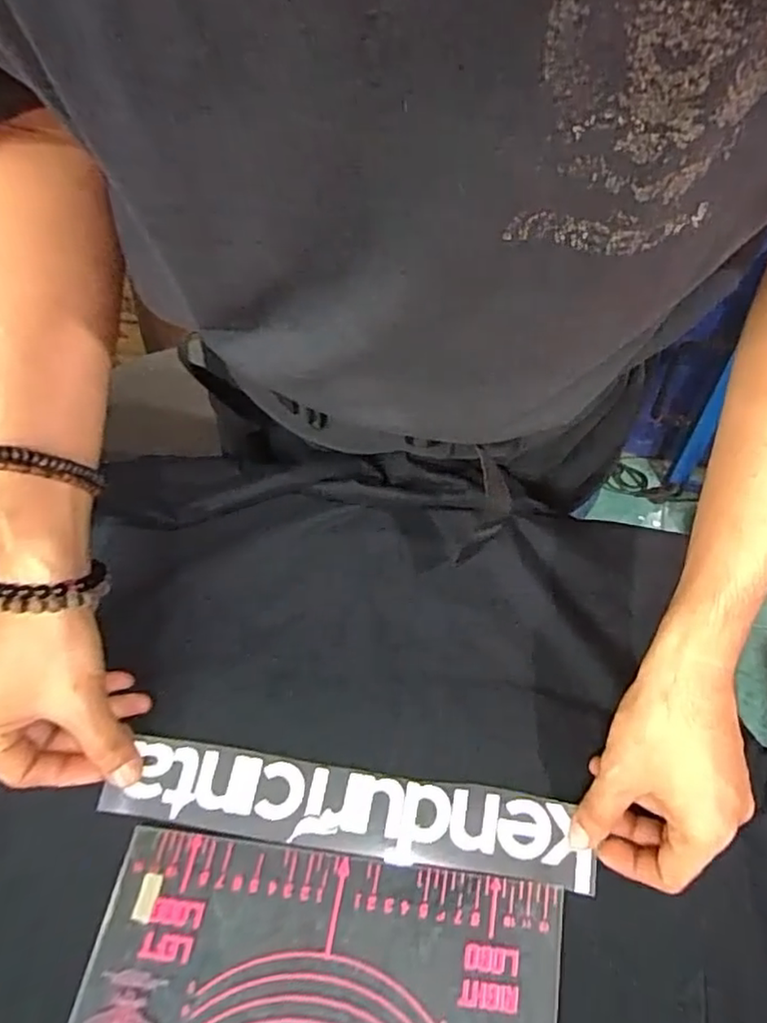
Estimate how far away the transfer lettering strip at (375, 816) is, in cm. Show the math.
Edge pixels: (106, 788), (594, 869)
Real span: about 30.3 cm
Span in the image = sqrt((594 - 106)^2 + (869 - 788)^2) = 495 px
Focal length: about 630 px
Depth = focal length * real span / span in the image = 630 * 30.3 / 495 = 38.6 cm
